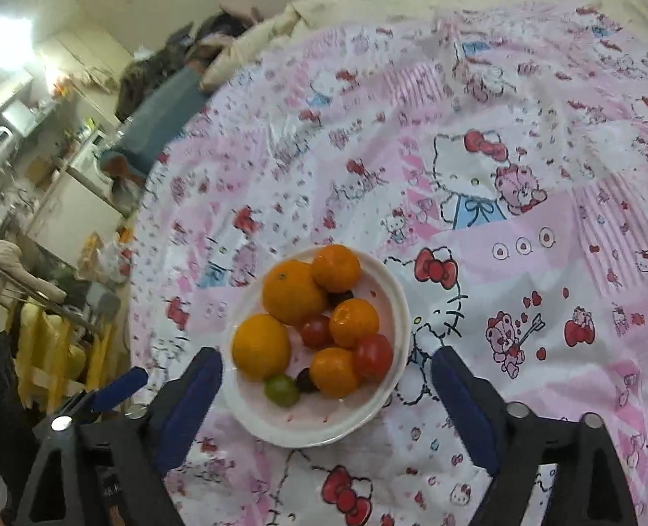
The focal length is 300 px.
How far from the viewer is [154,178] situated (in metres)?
0.488

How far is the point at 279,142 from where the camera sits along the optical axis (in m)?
0.466

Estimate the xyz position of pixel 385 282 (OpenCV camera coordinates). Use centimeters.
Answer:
(5.4, 1.7, 25.6)

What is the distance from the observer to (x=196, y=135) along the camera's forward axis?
0.515 meters

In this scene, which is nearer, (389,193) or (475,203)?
(475,203)

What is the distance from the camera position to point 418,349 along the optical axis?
0.713ft

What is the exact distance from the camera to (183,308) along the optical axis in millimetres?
367

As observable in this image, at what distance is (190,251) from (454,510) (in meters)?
0.450

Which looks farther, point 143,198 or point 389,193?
point 143,198

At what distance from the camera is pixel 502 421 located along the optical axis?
0.062 metres

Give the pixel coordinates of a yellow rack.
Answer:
[50, 350]

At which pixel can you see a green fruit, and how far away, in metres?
(282, 389), 0.246 metres

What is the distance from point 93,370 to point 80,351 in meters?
0.397

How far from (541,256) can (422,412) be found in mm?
157

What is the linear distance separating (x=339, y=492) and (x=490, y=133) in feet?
1.269

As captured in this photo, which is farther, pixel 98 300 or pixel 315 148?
pixel 98 300

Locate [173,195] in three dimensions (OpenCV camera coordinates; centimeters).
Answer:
(-28.3, -12.9, 49.7)

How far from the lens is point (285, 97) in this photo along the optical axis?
49.2 centimetres

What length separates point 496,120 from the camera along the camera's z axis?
0.274 m

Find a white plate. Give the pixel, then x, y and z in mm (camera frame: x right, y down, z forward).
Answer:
(389,283), at (56, 17, 250)
